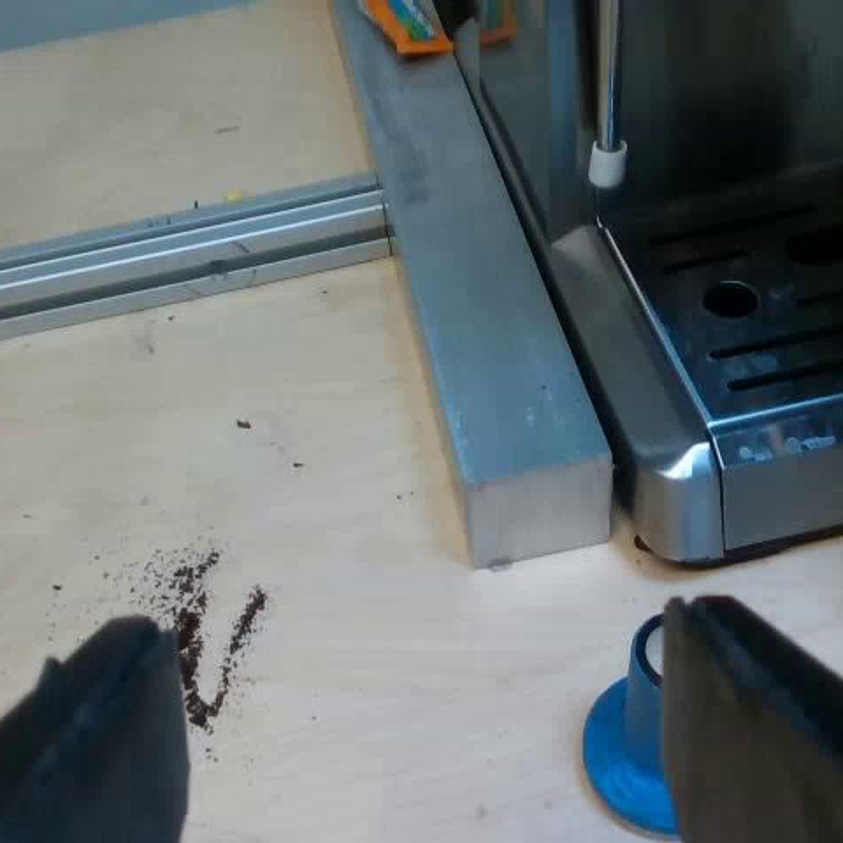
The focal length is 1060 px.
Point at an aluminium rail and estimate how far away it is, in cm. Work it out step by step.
Location: (122, 266)
Edge pixels: (90, 232), (108, 315)
Span in the image = √((108 - 90)² + (315 - 232)²) = 85 px
Actual span ≈ 4.0 cm
Depth = focal length × actual span / span in the image = 1060 × 4.0 / 85 = 49.9 cm
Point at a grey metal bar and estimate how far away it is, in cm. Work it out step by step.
Location: (497, 334)
Edge pixels: (407, 287), (531, 255)
Span in the image = √((531 - 407)² + (287 - 255)²) = 128 px
Actual span ≈ 5.1 cm
Depth = focal length × actual span / span in the image = 1060 × 5.1 / 128 = 42.2 cm
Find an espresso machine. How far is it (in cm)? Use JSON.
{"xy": [771, 317], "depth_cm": 37.5}
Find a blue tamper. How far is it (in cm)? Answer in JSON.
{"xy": [634, 747], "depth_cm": 30.5}
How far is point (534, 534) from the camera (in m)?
0.377
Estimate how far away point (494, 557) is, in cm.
38.4
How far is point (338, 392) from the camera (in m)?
0.458
